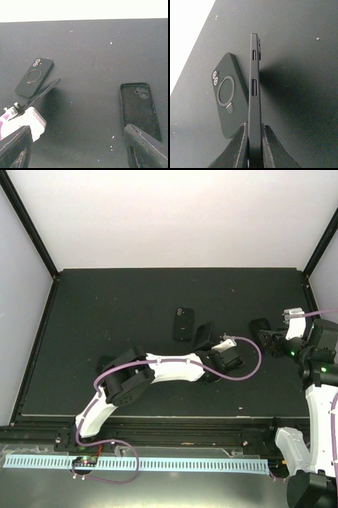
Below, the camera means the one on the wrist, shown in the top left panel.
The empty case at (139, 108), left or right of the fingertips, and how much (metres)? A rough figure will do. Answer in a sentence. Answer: For the fingers to line up with the empty case at (139, 108), the hand should shift 0.15 metres to the right.
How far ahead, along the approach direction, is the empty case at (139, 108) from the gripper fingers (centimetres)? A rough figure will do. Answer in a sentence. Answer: The along-axis distance from the fingertips to the empty case at (139, 108) works out to 20 centimetres.
